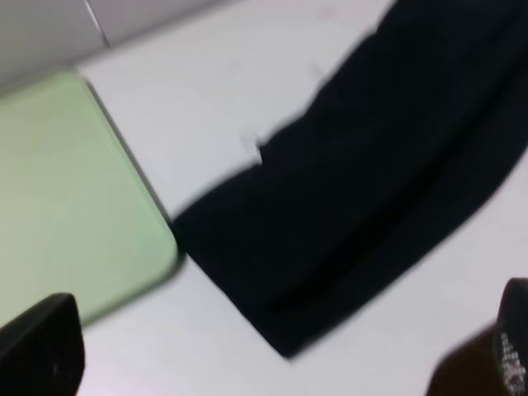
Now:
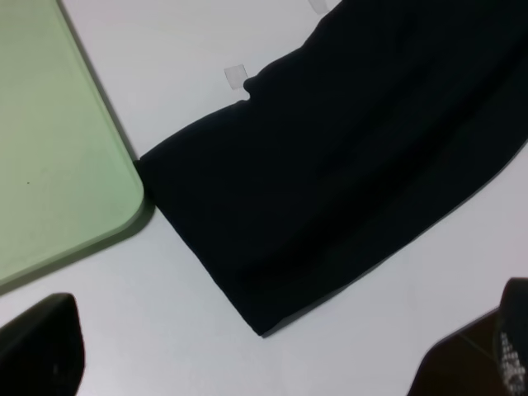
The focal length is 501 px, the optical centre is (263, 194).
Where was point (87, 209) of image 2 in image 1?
[129, 262]
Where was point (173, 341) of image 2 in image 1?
[211, 369]
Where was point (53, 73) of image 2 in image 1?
[93, 152]
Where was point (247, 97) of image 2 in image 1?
[259, 154]
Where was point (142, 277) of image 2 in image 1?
[180, 317]
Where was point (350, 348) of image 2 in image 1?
[366, 363]
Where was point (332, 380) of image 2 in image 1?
[353, 393]
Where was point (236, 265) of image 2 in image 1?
[260, 298]
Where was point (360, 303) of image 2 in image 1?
[372, 322]
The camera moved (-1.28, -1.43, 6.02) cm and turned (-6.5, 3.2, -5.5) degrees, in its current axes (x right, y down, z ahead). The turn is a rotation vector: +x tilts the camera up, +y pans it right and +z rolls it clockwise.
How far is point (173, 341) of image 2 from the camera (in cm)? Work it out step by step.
In image 1: (211, 369)
Lens distortion: small
With the camera's turn undone = (211, 369) rotated by (6.5, -3.2, 5.5) degrees = (171, 302)
Shift in y = 302 - 341 = -39 px
Pixels from centre = 302 - 194 = 108 px
Depth = (focal length · move down - pixels from centre · move ahead) / shift = (501 · (-1.43) - 108 · 6.02) / (-39) = (-716.43 - 650.16) / (-39) = -1366.59 / (-39) = 35.0 cm
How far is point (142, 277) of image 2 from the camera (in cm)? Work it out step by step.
In image 1: (180, 317)
Lens distortion: small
With the camera's turn undone = (180, 317) rotated by (6.5, -3.2, 5.5) degrees = (144, 250)
Shift in y = 250 - 277 = -27 px
Pixels from centre = 250 - 194 = 56 px
Depth = (focal length · move down - pixels from centre · move ahead) / shift = (501 · (-1.43) - 56 · 6.02) / (-27) = (-716.43 - 337.12) / (-27) = -1053.55 / (-27) = 39.0 cm
